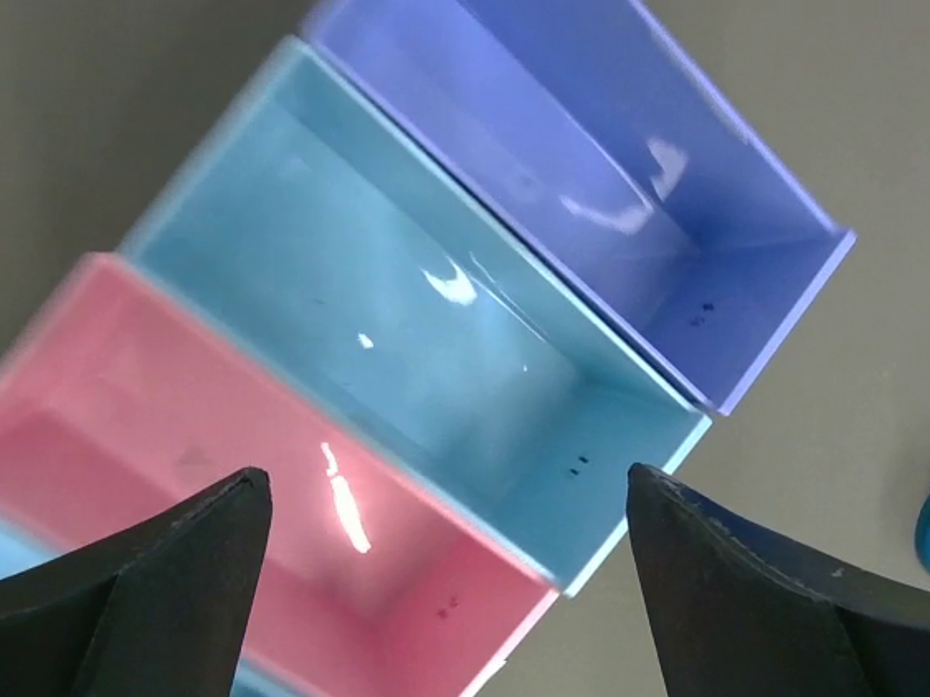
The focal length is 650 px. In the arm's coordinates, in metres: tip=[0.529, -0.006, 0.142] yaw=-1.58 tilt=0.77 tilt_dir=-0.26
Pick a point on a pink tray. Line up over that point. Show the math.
Pink tray: pixel (119, 405)
Going straight down, the gripper lands at: (382, 410)
Offset right in the picture ≈ -0.098 m
Offset up in the picture ≈ 0.006 m
Picture right, in the arm's axes = (cos(yaw), sin(yaw)) = (cos(-1.58), sin(-1.58)) = (-0.009, -1.000)
Picture up, in the arm's axes = (-sin(yaw), cos(yaw)) = (1.000, -0.009)
Move = offset right * picture right + offset up * picture up = -0.098 * (-0.009, -1.000) + 0.006 * (1.000, -0.009) = (0.007, 0.098) m
Target = tip + move = (0.529, -0.006) + (0.007, 0.098) = (0.536, 0.092) m
Length of the move = sqrt(0.007^2 + 0.098^2) = 0.098 m
Lined up before the move (within 0.02 m)? 0.098 >= 0.02, so no
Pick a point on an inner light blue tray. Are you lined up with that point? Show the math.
Inner light blue tray: pixel (309, 230)
Going straight down, the gripper lands at: (382, 410)
Offset right in the picture ≈ -0.027 m
Offset up in the picture ≈ 0.070 m
Picture right, in the arm's axes = (cos(yaw), sin(yaw)) = (cos(-1.58), sin(-1.58)) = (-0.009, -1.000)
Picture up, in the arm's axes = (-sin(yaw), cos(yaw)) = (1.000, -0.009)
Move = offset right * picture right + offset up * picture up = -0.027 * (-0.009, -1.000) + 0.070 * (1.000, -0.009) = (0.070, 0.026) m
Target = tip + move = (0.529, -0.006) + (0.070, 0.026) = (0.599, 0.020) m
Length of the move = sqrt(0.070^2 + 0.026^2) = 0.075 m
Lined up (within 0.02 m)? 0.075 >= 0.02, so no
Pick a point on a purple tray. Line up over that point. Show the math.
Purple tray: pixel (562, 108)
Going straight down, the gripper lands at: (382, 410)
Offset right in the picture ≈ 0.071 m
Offset up in the picture ≈ 0.118 m
Picture right, in the arm's axes = (cos(yaw), sin(yaw)) = (cos(-1.58), sin(-1.58)) = (-0.009, -1.000)
Picture up, in the arm's axes = (-sin(yaw), cos(yaw)) = (1.000, -0.009)
Move = offset right * picture right + offset up * picture up = 0.071 * (-0.009, -1.000) + 0.118 * (1.000, -0.009) = (0.117, -0.072) m
Target = tip + move = (0.529, -0.006) + (0.117, -0.072) = (0.646, -0.078) m
Length of the move = sqrt(0.117^2 + (-0.072)^2) = 0.137 m
Lined up before the move (within 0.02 m)? 0.137 >= 0.02, so no
